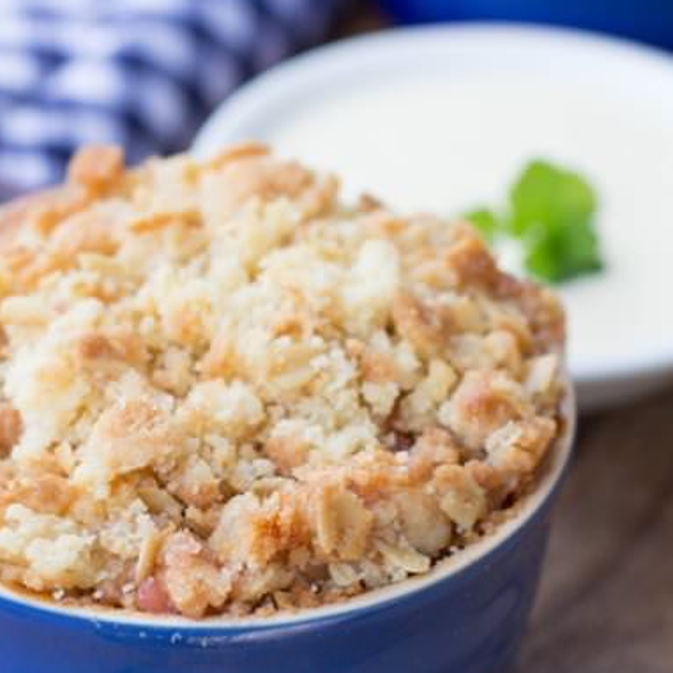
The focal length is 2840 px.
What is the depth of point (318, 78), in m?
0.511
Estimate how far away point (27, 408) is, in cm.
34.7
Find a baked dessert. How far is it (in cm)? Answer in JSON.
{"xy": [193, 389], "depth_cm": 34.9}
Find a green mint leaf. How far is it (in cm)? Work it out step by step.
Pixel: (548, 221)
Edges: (511, 188), (599, 269)
Span in the image = sqrt((599 - 511)^2 + (269 - 188)^2) = 120 px
True span: about 1.9 cm
Distance = focal length * true span / span in the image = 2840 * 1.9 / 120 = 45.0 cm
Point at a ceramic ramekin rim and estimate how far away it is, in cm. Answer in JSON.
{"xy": [128, 617], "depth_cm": 32.8}
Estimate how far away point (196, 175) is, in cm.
38.3
